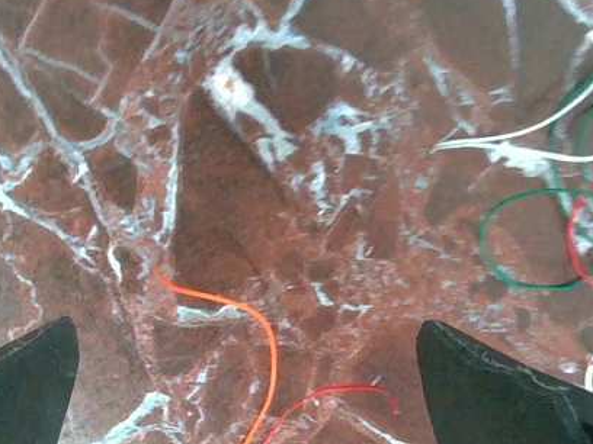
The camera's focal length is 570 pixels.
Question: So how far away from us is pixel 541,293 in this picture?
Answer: 12.3 in

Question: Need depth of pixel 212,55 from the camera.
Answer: 9.7 in

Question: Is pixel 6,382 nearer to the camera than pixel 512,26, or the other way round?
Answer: pixel 6,382

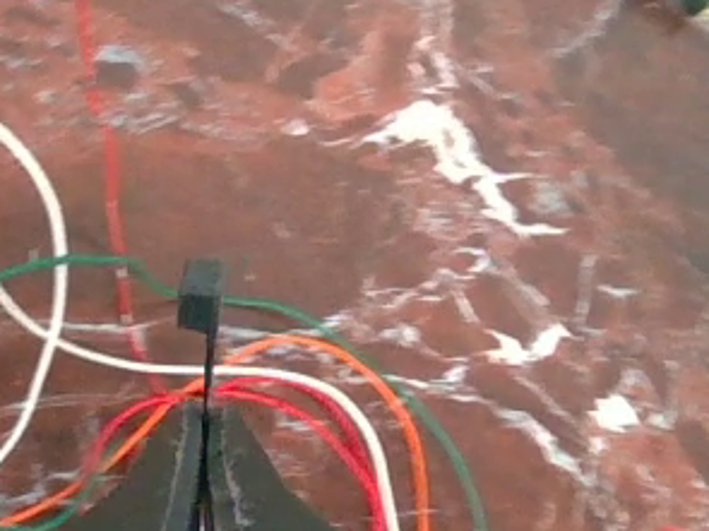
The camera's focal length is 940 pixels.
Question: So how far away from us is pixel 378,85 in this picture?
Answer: 15.2 in

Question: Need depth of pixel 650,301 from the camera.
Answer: 16.5 in

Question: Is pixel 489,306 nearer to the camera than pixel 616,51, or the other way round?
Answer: pixel 489,306

